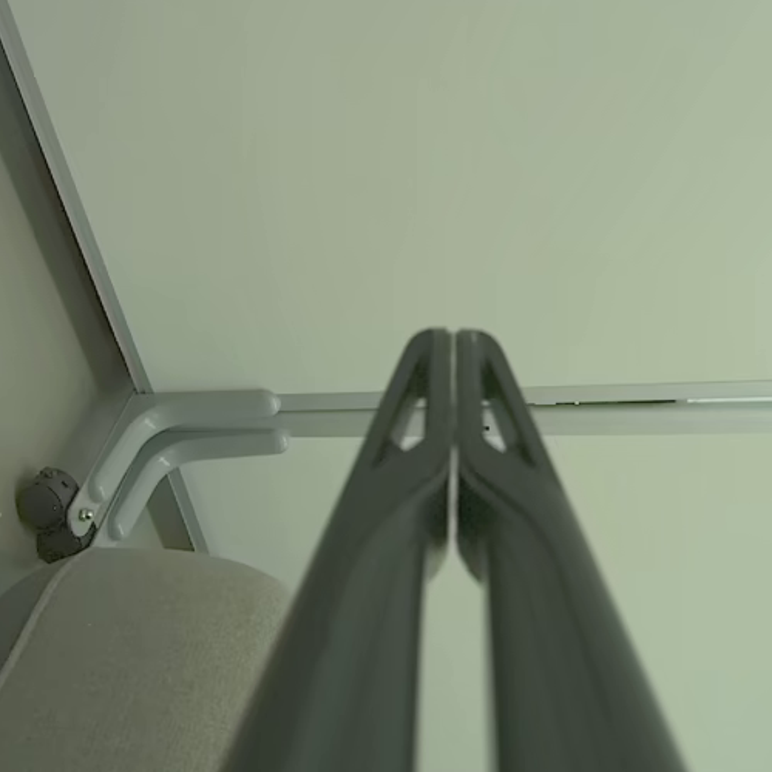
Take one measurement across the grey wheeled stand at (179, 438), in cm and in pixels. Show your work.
Actual size ~ 29.8 cm
Endpoints: (26, 524), (267, 390)
Size in pixels = sqrt((267 - 26)**2 + (524 - 390)**2) = 276 px
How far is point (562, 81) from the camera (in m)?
0.70
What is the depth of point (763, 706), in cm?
125.8
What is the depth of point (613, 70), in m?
0.69
